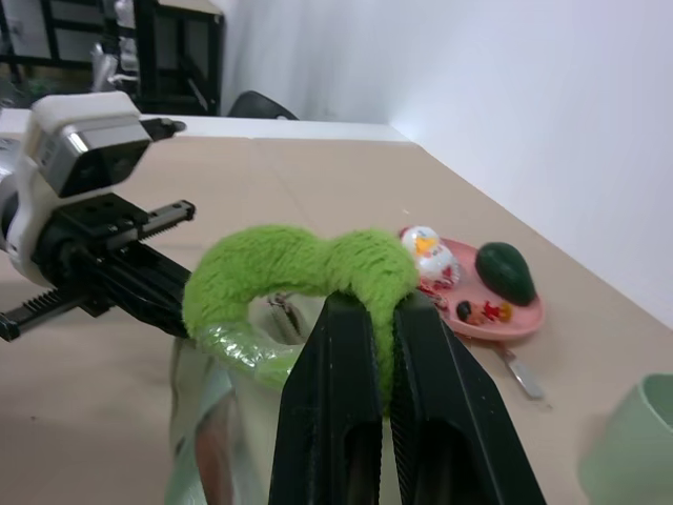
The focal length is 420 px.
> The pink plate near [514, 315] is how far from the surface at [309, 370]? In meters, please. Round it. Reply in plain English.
Between the surface at [309, 370] and the pink plate near [514, 315], the distance is 0.47 m.
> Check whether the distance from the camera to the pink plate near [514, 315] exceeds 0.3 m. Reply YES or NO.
YES
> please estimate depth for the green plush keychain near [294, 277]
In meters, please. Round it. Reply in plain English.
From where the picture was taken, the green plush keychain near [294, 277] is about 0.10 m away.
